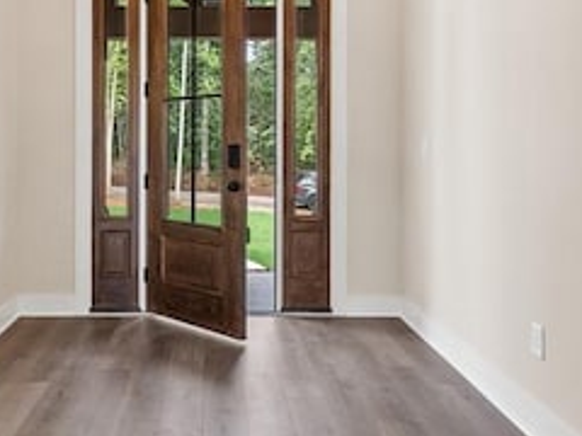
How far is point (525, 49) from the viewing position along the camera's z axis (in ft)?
10.4

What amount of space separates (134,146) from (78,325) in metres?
1.18

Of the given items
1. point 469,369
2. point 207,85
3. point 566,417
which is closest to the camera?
point 566,417

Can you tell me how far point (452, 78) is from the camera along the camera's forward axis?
411cm

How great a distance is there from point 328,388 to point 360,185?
177 cm

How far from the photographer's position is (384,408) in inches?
137

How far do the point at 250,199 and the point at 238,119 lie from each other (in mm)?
739

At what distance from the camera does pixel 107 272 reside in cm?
512

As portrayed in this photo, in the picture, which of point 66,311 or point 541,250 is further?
point 66,311

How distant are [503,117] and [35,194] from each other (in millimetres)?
2961

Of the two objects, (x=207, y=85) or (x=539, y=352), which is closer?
(x=539, y=352)

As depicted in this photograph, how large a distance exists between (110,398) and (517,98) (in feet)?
6.98

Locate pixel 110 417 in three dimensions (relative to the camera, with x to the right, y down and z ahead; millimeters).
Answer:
(-739, 799, 3220)

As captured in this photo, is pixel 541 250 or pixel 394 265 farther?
pixel 394 265

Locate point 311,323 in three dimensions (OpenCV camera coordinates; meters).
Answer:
(0.11, 0.63, 4.99)

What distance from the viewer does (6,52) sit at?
4.59 m

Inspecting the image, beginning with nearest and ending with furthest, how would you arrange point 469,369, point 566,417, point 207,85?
1. point 566,417
2. point 469,369
3. point 207,85

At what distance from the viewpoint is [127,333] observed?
15.2 ft

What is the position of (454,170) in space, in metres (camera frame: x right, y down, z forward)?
(0.82, -0.25, 4.13)

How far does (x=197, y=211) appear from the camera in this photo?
473 cm

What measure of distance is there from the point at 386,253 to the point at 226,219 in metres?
1.22

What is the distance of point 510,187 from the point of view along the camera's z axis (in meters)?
3.39

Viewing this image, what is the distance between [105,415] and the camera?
128 inches
